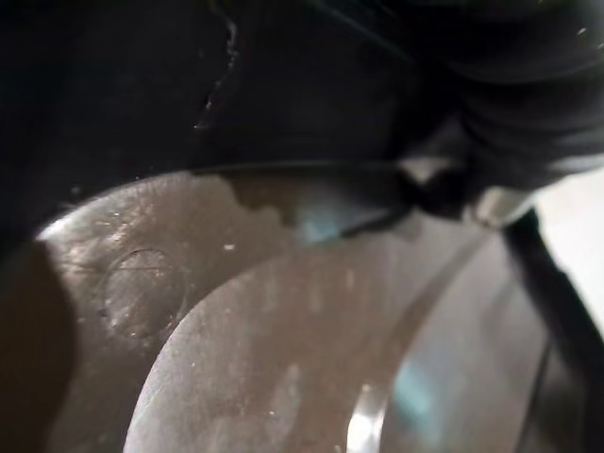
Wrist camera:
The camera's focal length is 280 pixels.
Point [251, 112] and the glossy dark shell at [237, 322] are 5.7 cm apart.
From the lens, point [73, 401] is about 5.9 cm away.
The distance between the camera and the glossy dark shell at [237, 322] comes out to 8.2 cm.
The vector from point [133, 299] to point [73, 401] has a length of 2.3 cm.
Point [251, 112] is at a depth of 7.1 cm.
